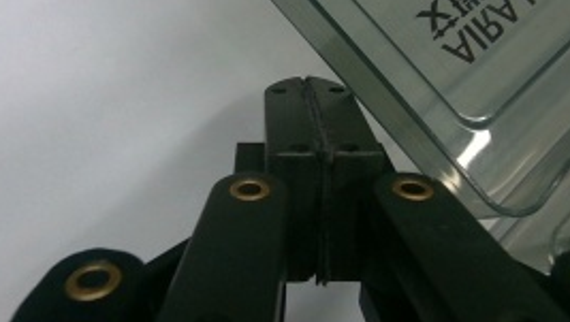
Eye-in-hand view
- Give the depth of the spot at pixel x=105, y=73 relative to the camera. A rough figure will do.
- 118mm.
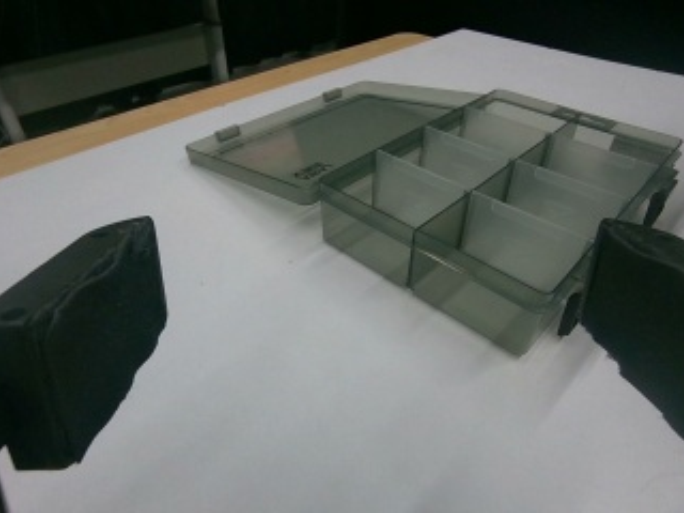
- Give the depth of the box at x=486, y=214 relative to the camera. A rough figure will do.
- 239mm.
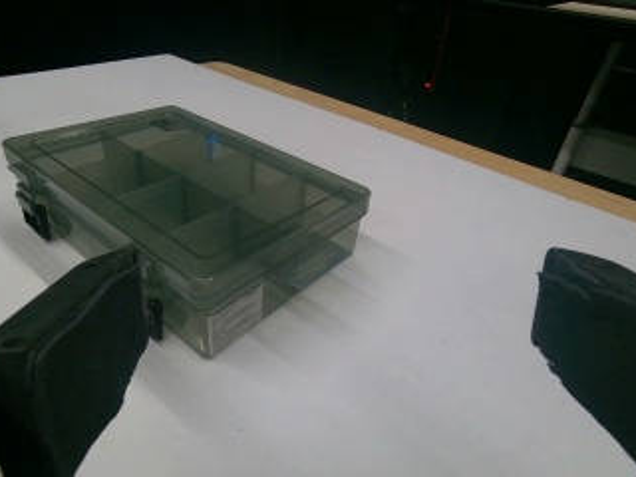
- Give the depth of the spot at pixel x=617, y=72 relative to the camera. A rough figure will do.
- 1408mm.
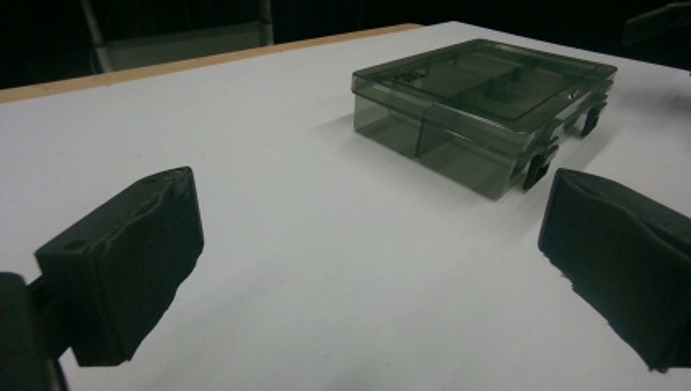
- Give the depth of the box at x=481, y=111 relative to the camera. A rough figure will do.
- 214mm.
